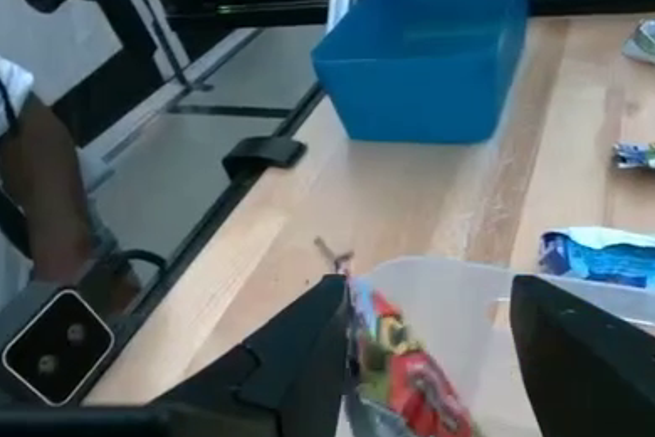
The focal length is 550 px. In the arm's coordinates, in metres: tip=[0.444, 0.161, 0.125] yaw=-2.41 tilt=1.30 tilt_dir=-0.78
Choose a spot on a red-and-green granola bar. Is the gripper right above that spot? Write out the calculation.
Red-and-green granola bar: at (402, 375)
Spot straight below the gripper: below the image
Offset right in the image ~ -0.007 m
Offset up in the image ~ -0.018 m, ignoring height (the point only appears above the landing spot because of the viewpoint)
Image right, in the arm's axes = (cos(yaw), sin(yaw)) = (cos(-2.41), sin(-2.41)) = (-0.744, -0.668)
Image up, in the arm's axes = (-sin(yaw), cos(yaw)) = (0.668, -0.744)
Move = offset right * image right + offset up * image up = -0.007 * (-0.744, -0.668) + (-0.018) * (0.668, -0.744) = (-0.007, 0.018) m
Goal = tip + move = (0.444, 0.161) + (-0.007, 0.018) = (0.437, 0.179) m
Distance to move = sqrt((-0.007)**2 + 0.018**2) = 0.019 m
Lined up (within 0.02 m)? 0.019 < 0.02, so yes
